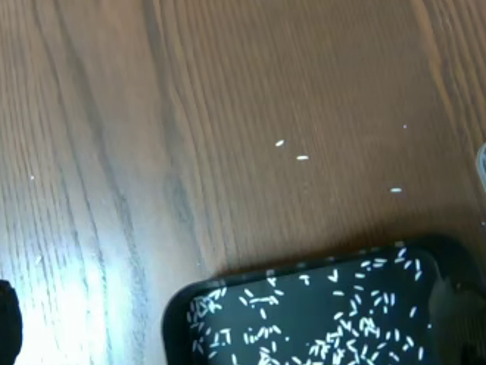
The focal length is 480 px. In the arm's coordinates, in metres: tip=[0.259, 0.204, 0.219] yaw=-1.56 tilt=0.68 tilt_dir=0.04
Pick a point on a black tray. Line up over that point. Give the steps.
Black tray: at (330, 317)
Where the gripper would land: (228, 259)
Error right in the picture ≈ 0.066 m
Error up in the picture ≈ -0.036 m
Picture right, in the arm's axes = (cos(yaw), sin(yaw)) = (cos(-1.56), sin(-1.56)) = (0.011, -1.000)
Picture up, in the arm's axes = (-sin(yaw), cos(yaw)) = (1.000, 0.011)
Move = error right × picture right + error up × picture up = 0.066 × (0.011, -1.000) + (-0.036) × (1.000, 0.011) = (-0.035, -0.066) m
Goal = tip + move = (0.259, 0.204) + (-0.035, -0.066) = (0.224, 0.138) m
Distance to move = √((-0.035)² + (-0.066)²) = 0.075 m
Lined up before moving (within 0.02 m)? 0.075 ≥ 0.02, so no
